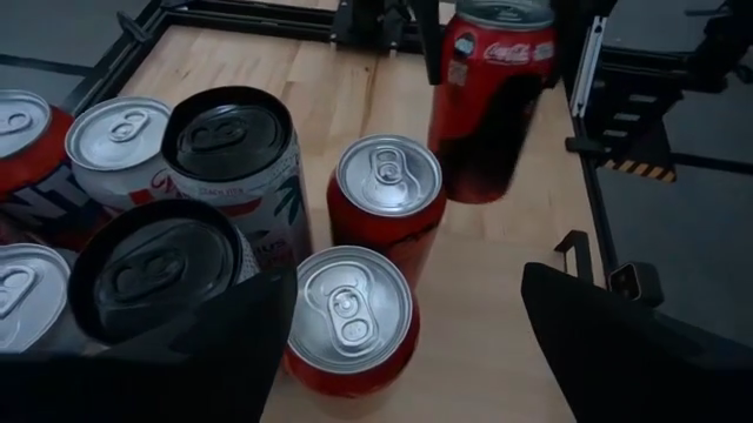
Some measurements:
Question: Suppose the photo is turned upside down. Does the silver can at [38, 323] end up nearer the bottom than the red can at [498, 47]?
Answer: no

Question: With x set to the silver can at [38, 323]'s center column, would img[:, :x] contain the red can at [498, 47]'s center?
Answer: no

Question: To put a marker next to the red can at [498, 47] on the side farthest from the silver can at [38, 323], should it go on the right or left of the red can at [498, 47] in the photo?
Answer: right

